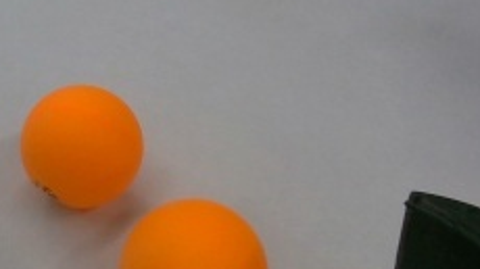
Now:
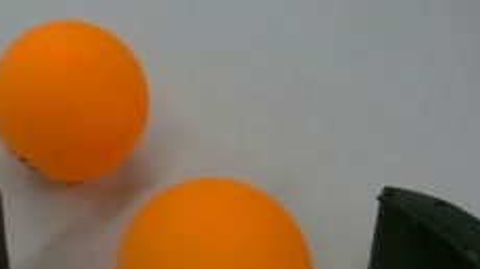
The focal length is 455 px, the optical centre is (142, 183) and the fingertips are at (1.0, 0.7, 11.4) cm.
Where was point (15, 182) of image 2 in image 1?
[37, 207]
